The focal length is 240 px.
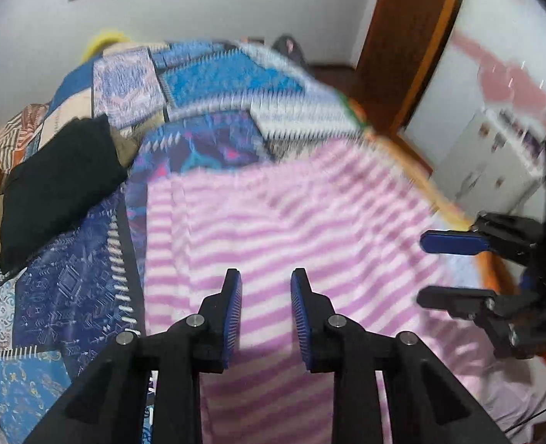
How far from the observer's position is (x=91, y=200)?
8.96 inches

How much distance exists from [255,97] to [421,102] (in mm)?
1261

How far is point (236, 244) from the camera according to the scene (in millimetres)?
141

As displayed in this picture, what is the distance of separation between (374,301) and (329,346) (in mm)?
82

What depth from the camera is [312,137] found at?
362 millimetres

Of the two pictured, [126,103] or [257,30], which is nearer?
[126,103]

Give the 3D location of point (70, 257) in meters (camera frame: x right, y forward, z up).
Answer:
(-0.229, 0.192, -0.042)

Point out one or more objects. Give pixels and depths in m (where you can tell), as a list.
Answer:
- pink-and-white striped fleece pants [304, 238]: 0.151 m
- folded black garment [58, 184]

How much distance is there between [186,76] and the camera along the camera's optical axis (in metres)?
0.434

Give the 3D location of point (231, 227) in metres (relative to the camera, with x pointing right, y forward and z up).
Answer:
(-0.026, 0.147, -0.004)

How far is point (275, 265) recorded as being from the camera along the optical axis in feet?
0.446

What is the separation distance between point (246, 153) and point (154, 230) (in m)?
0.176

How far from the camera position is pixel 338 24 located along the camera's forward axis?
4.897 ft

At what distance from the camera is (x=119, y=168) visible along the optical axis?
0.244 metres

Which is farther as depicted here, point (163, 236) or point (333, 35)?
point (333, 35)

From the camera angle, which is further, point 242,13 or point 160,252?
point 242,13

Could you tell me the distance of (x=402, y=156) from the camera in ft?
1.336

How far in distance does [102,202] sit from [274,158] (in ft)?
0.768
